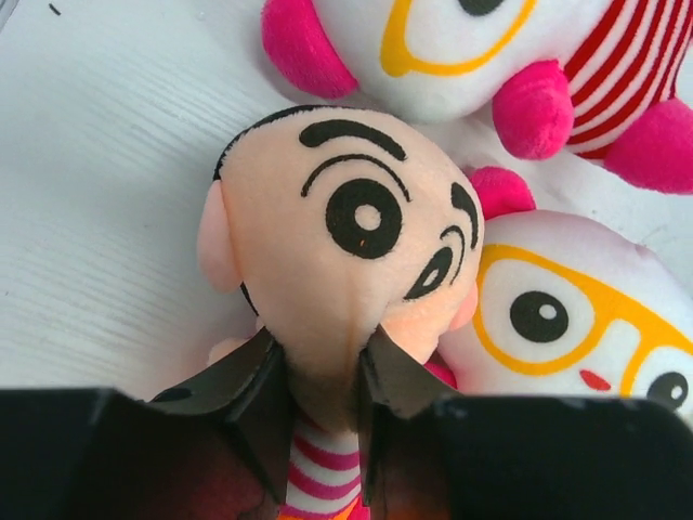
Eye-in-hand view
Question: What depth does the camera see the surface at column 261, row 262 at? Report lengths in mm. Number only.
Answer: 112

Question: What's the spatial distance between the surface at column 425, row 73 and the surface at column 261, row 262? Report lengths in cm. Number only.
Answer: 8.6

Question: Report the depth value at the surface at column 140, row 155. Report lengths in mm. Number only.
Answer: 169

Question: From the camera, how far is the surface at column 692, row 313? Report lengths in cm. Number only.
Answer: 17.3

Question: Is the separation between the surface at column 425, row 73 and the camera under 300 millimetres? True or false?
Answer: True

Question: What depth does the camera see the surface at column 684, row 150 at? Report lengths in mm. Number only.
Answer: 170

